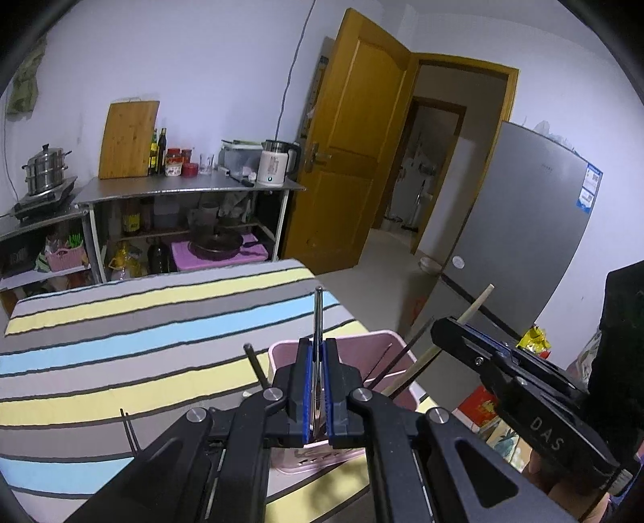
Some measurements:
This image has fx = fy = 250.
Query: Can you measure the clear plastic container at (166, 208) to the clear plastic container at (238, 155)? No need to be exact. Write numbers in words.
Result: fifty-one centimetres
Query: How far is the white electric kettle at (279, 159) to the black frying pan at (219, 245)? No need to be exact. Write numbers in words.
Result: fifty-four centimetres
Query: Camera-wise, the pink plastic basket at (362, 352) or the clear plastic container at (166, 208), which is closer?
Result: the pink plastic basket
